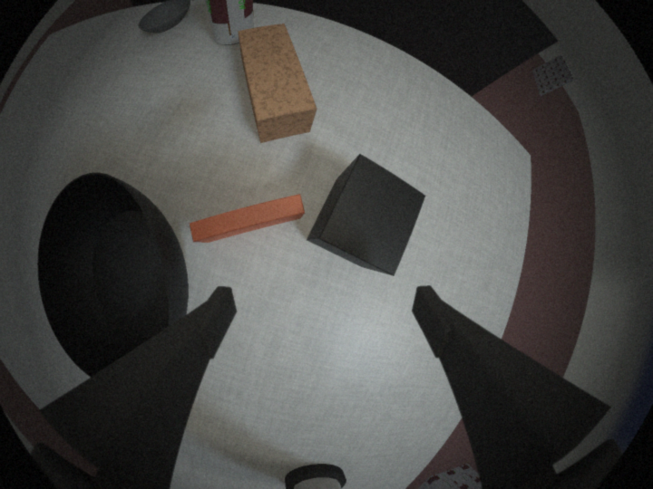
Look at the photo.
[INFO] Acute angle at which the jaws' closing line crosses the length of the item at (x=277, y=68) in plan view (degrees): 73
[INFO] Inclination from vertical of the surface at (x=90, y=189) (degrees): 8
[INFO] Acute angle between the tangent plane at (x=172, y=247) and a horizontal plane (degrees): 83
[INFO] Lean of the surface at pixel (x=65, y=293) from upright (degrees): 12
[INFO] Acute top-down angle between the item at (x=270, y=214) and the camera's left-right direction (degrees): 14
